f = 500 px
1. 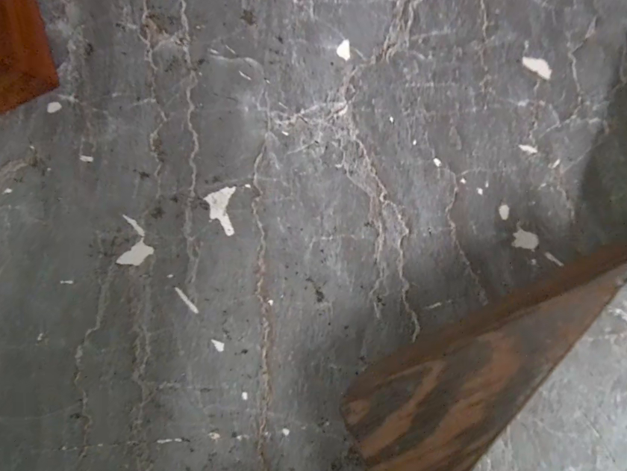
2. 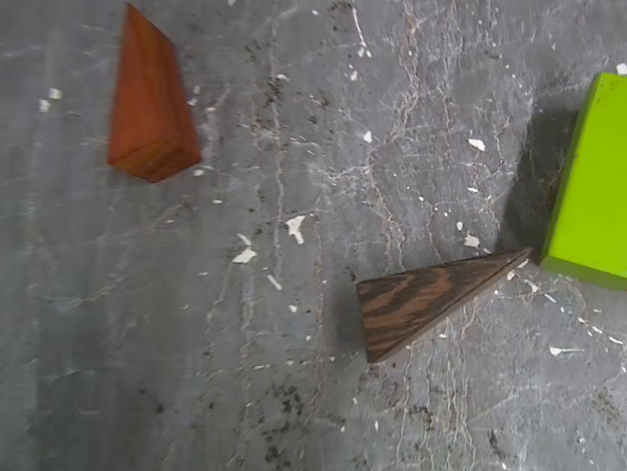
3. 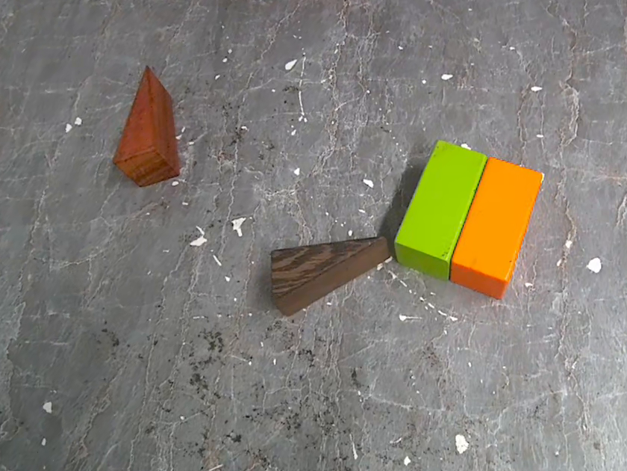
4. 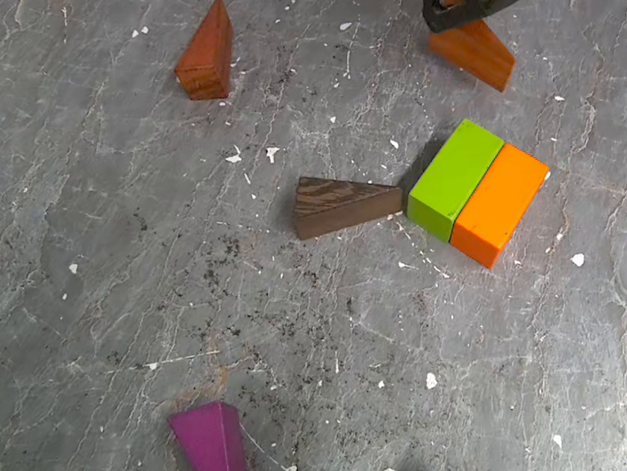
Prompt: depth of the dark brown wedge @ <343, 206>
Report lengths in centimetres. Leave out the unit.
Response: 28.3

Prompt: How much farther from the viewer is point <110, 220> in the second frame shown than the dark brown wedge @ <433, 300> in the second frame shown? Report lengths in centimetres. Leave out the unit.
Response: 8.1

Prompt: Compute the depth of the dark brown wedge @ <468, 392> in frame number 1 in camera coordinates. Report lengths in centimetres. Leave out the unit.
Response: 7.8

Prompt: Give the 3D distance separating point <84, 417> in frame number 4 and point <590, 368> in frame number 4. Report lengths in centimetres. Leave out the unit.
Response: 27.3

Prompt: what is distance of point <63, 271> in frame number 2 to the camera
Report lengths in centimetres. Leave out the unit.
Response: 24.1

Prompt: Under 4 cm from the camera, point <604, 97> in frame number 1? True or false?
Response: false

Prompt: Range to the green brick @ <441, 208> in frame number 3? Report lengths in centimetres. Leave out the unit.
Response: 24.8

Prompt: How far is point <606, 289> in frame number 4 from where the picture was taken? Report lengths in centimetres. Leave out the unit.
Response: 26.8

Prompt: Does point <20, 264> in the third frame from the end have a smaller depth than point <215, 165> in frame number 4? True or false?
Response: true

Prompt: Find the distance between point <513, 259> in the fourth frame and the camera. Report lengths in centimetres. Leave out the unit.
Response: 28.4

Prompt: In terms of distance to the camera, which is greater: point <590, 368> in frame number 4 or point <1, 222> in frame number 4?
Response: point <1, 222> in frame number 4

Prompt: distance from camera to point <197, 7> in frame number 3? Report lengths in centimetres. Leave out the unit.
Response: 38.0

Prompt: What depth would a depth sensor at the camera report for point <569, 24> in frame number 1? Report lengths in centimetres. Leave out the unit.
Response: 10.5

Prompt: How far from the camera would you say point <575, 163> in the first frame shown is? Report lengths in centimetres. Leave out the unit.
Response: 10.3

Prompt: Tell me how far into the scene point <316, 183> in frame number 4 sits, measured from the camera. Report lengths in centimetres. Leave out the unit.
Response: 28.9

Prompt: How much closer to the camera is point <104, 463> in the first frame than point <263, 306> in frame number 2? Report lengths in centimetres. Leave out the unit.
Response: 7.8

